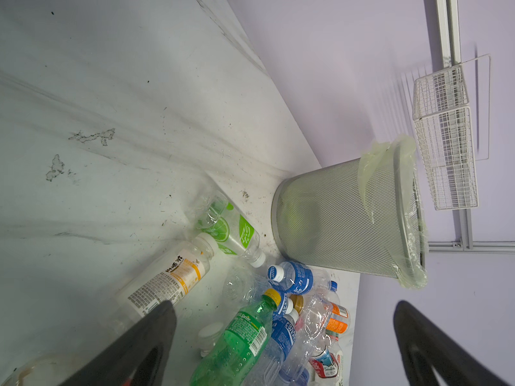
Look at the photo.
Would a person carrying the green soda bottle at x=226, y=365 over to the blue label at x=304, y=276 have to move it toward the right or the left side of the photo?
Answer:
right
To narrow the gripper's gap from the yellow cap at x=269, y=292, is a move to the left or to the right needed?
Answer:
left
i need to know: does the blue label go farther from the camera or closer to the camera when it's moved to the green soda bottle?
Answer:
closer
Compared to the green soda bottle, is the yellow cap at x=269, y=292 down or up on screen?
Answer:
up
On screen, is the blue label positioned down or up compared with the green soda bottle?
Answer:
up
